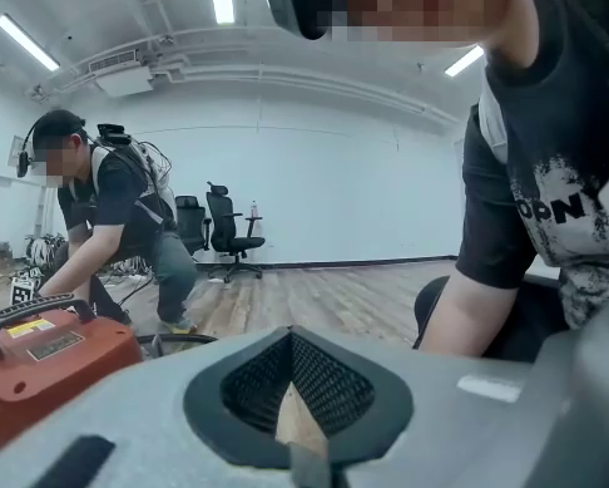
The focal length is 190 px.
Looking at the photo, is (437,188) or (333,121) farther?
(437,188)

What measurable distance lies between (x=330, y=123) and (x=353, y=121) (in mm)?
473

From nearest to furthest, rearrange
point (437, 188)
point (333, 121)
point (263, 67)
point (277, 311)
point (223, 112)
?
point (277, 311), point (263, 67), point (223, 112), point (333, 121), point (437, 188)

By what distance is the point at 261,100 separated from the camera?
2.537 m

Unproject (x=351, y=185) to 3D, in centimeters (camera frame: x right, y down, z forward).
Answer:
(76.6, -94.4, 293.1)

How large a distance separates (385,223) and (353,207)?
2.120ft

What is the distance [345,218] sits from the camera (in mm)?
2938

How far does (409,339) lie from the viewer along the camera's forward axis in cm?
88.0

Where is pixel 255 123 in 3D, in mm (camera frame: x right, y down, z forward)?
(-742, -1876, 2540)

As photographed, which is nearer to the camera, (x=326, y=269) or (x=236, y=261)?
(x=236, y=261)

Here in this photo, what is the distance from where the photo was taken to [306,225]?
2.806 metres

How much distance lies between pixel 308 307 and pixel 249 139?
251.6 cm

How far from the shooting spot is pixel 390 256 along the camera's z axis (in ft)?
10.386

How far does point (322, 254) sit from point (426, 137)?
3.270 metres

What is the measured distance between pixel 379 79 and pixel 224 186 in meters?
3.408

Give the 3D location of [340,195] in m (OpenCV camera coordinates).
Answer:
(0.569, -0.766, 2.897)

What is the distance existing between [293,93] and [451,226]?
395.2 cm

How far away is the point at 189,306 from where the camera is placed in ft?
3.992

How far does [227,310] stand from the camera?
122.3 cm

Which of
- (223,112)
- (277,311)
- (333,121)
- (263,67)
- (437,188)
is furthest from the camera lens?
(437,188)

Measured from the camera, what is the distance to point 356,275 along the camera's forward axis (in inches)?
93.01

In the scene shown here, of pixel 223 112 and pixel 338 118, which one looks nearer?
pixel 223 112

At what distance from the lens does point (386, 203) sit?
3.084 metres
